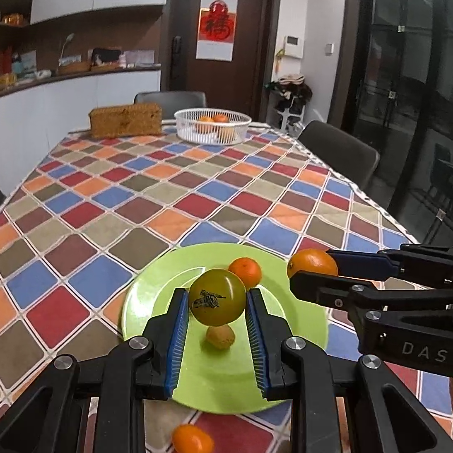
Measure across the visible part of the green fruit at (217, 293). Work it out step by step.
Physical size ≈ 2.9 cm
Endpoints: (217, 268), (217, 326)
Size in pixels = 326 - 268 = 58 px
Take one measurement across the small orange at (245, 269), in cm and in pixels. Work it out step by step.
Physical size ≈ 3.8 cm
Endpoints: (236, 259), (258, 283)
Size in pixels = sqrt((258 - 236)^2 + (283 - 259)^2) = 33 px
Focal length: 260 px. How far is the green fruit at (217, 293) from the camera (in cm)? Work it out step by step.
Depth = focal length * physical size / size in pixels = 260 * 2.9 / 58 = 13.0 cm
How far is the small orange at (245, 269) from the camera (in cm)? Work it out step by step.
Depth = focal length * physical size / size in pixels = 260 * 3.8 / 33 = 29.9 cm
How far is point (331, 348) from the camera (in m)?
0.243
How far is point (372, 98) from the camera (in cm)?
137.1
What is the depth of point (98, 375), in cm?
6.7
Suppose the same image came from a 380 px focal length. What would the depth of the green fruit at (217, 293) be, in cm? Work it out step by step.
Depth = focal length * physical size / size in pixels = 380 * 2.9 / 58 = 19.0 cm
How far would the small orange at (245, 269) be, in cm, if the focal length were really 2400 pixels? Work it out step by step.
Depth = focal length * physical size / size in pixels = 2400 * 3.8 / 33 = 276.4 cm
